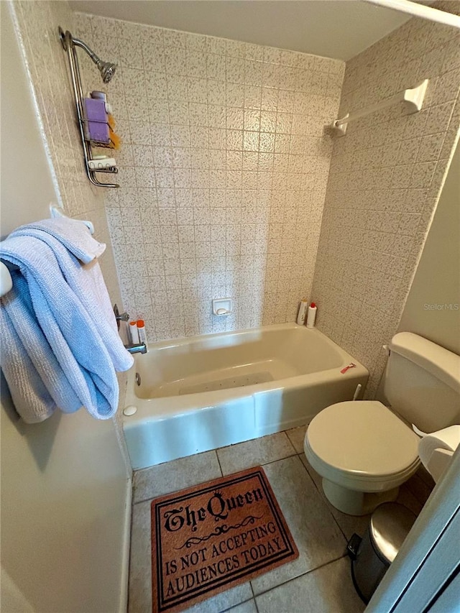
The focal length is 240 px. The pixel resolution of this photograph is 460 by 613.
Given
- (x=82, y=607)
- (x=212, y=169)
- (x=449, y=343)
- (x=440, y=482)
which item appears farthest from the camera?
(x=212, y=169)

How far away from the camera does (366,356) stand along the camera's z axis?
1.50 metres

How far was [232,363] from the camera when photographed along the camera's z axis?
1.97 m

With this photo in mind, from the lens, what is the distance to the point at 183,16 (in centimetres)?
111

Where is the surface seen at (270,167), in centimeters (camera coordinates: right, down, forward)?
(27, -91, 156)

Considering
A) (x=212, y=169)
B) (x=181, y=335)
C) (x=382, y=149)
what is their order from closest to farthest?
(x=382, y=149), (x=212, y=169), (x=181, y=335)

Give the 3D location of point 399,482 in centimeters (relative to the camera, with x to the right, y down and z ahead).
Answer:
(65, 67, 92)

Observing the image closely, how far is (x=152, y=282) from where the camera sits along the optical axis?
165 cm

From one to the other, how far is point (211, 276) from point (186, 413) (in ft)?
3.05

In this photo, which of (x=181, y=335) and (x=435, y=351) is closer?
(x=435, y=351)

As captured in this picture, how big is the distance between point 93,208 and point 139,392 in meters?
1.08

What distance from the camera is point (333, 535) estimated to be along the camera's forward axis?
105 cm

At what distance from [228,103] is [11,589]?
1.89 metres

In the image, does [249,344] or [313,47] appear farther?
[249,344]

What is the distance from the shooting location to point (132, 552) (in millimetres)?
1002

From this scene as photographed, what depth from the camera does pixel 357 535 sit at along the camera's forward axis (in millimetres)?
1021

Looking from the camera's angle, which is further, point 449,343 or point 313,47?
point 313,47

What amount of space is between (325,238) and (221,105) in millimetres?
1061

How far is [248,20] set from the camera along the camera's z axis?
44.3 inches

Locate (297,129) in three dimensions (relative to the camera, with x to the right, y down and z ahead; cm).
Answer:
(43, -112, 152)

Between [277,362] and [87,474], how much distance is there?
157 centimetres

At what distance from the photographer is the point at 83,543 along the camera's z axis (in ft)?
2.01

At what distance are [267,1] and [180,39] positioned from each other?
455 millimetres
